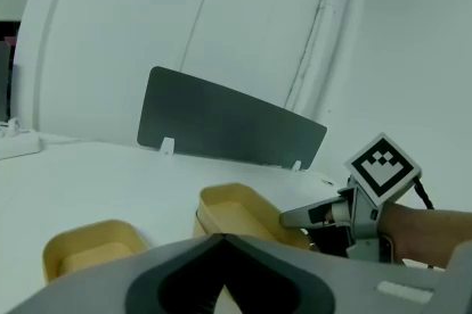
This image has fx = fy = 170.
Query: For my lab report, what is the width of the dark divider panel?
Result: The span of the dark divider panel from edge to edge is 24 centimetres.
